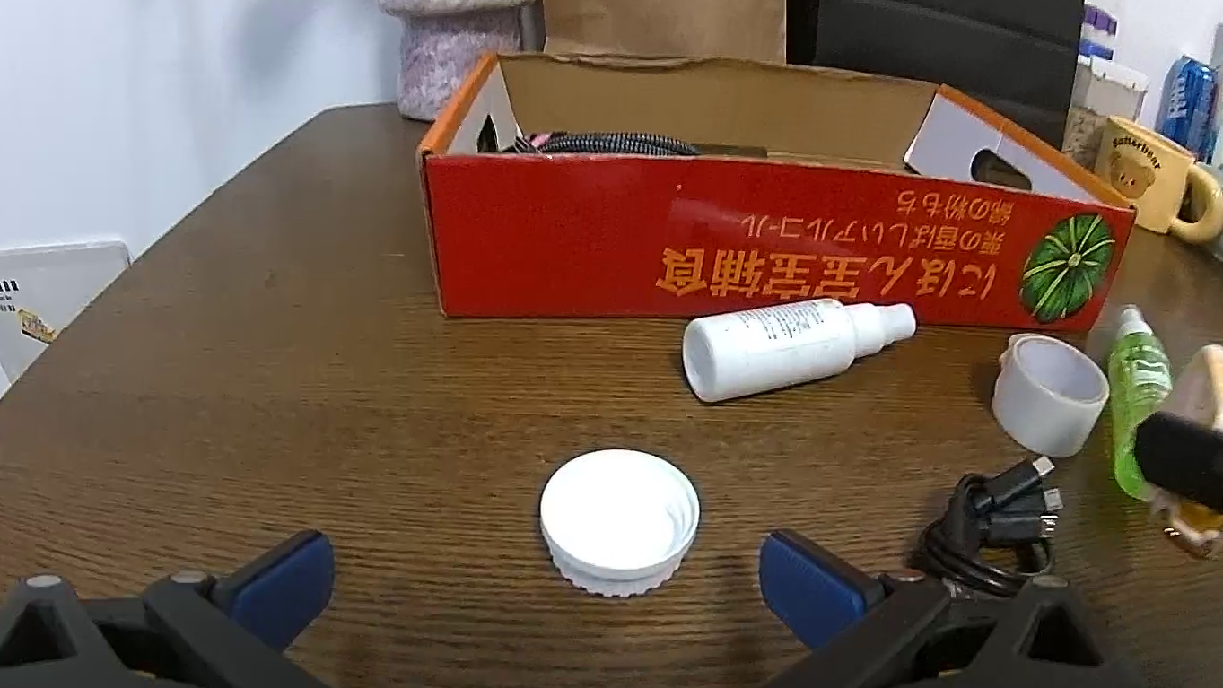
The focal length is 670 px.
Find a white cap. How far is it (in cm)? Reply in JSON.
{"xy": [619, 510], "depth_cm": 16.6}
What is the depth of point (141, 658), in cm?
7.8
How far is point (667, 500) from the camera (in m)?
0.168
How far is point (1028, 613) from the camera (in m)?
0.072
